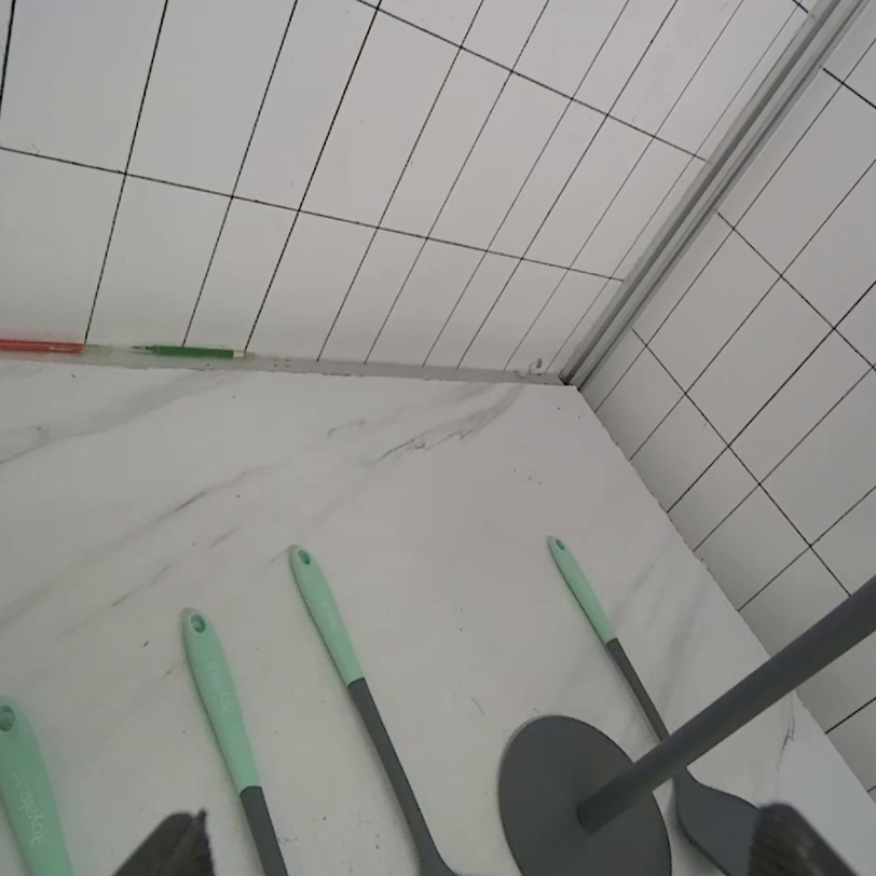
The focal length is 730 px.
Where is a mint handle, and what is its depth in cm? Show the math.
Location: (199, 635)
Opposite edges: (189, 609), (251, 786)
Span in pixels = √((251 - 189)² + (786 - 609)²) = 188 px
Actual span ≈ 10.9 cm
Distance = focal length · actual span / span in pixels = 730 · 10.9 / 188 = 42.3 cm
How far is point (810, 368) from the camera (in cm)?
76.1
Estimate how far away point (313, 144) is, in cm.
57.1
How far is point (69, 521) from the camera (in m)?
0.457
